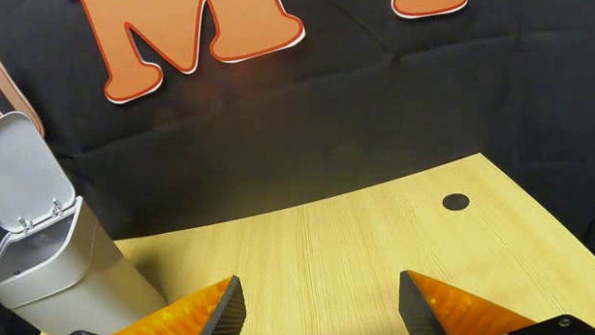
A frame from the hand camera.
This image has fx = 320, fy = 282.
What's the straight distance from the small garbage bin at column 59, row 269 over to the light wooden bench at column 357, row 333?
15.8 inches.
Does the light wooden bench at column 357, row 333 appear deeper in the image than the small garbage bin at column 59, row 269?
Yes.
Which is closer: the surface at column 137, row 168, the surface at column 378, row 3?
The surface at column 378, row 3.
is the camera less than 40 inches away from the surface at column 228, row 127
Yes.
